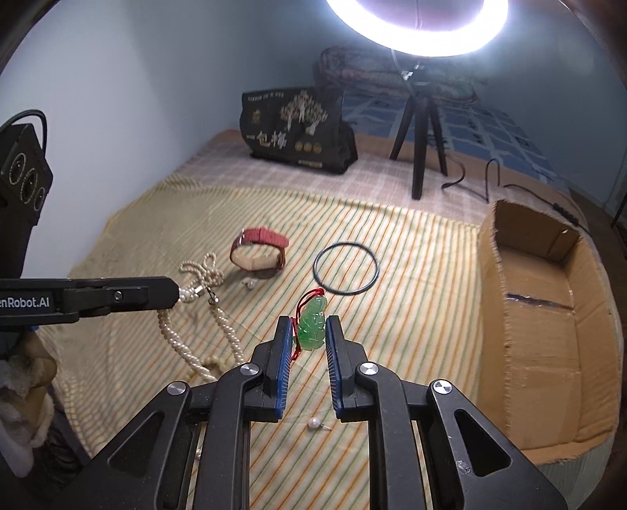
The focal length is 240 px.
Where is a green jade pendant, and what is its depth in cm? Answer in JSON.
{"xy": [312, 316], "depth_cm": 12.2}
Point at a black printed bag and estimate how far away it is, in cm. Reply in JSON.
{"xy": [297, 126], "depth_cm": 36.9}
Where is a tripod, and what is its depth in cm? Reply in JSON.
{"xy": [421, 107], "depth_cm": 26.5}
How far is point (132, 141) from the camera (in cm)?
37.8
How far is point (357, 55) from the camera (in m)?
0.743
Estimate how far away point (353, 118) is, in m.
0.618
